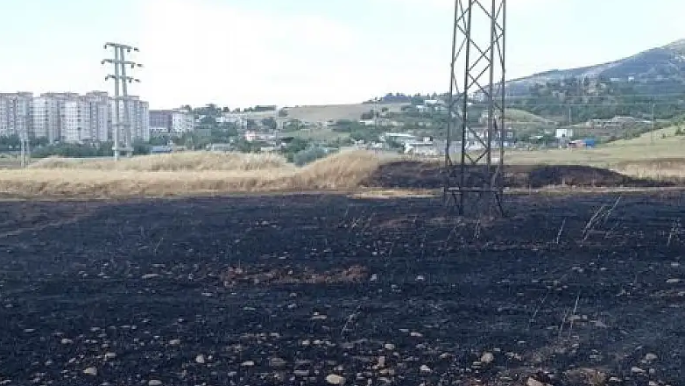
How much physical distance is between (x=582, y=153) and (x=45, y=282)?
45312mm

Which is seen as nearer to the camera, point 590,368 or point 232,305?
point 590,368

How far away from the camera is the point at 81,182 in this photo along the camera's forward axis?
32.0 metres

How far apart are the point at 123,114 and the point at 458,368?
166 feet

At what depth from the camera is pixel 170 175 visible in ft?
114

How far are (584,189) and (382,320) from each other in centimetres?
2166

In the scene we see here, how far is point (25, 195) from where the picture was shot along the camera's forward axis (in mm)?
30622

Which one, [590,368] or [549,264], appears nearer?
[590,368]

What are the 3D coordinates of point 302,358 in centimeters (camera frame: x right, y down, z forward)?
(-38, 157, 756)

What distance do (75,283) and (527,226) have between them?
384 inches

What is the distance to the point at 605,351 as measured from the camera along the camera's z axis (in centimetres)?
765

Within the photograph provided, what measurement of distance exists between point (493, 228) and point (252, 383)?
11.2m

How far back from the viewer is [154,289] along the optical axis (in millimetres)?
11191

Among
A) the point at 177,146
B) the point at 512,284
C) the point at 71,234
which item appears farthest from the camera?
the point at 177,146

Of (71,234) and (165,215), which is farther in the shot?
(165,215)

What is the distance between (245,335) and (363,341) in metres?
1.26

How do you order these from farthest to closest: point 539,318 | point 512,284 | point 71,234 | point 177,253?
point 71,234 > point 177,253 > point 512,284 > point 539,318

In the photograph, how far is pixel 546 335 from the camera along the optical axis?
823 centimetres

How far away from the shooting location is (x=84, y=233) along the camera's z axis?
59.6 ft

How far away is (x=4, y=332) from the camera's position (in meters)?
8.74

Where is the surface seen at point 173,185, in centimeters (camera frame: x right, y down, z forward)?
(-683, -29, 3275)

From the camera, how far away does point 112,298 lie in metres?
10.5

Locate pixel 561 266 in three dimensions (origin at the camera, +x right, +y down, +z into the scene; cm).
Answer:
(346, 115, 1245)
